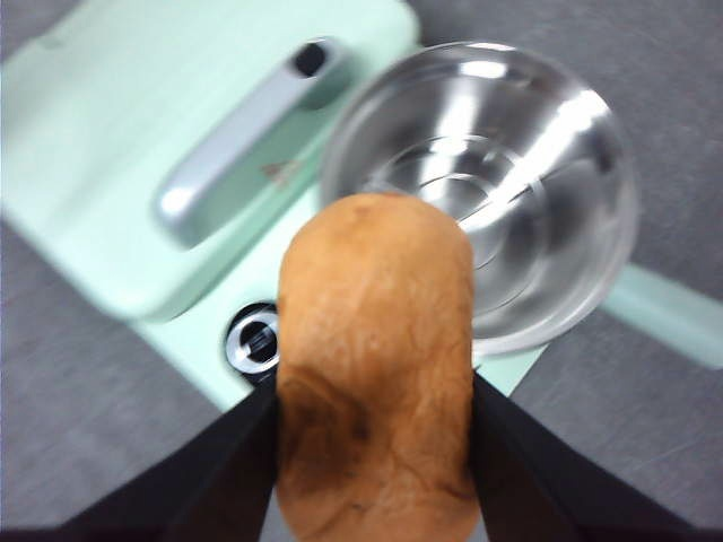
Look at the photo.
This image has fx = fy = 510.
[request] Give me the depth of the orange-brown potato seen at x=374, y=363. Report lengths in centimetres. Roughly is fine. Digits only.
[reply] 10
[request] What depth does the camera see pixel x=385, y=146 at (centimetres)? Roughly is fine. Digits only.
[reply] 29
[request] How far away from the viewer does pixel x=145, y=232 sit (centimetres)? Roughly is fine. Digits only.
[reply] 29
